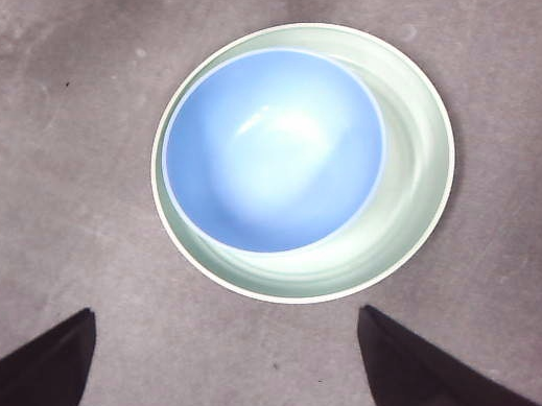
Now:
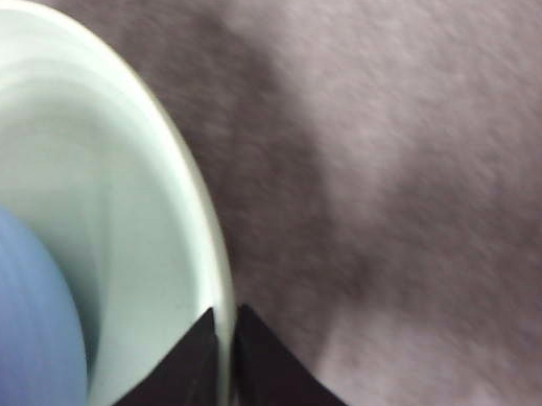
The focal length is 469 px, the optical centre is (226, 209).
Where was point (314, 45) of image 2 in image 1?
out of view
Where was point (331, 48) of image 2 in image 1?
out of view
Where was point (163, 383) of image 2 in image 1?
on the gripper
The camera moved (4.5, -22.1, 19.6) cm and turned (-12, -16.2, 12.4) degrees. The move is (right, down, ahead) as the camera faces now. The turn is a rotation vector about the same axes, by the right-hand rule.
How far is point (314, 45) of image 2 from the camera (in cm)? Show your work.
Same point in image 1: out of view, so can't triangulate
Depth ≈ 13.7 cm
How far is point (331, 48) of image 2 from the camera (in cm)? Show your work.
Same point in image 1: out of view, so can't triangulate
Depth ≈ 13.5 cm
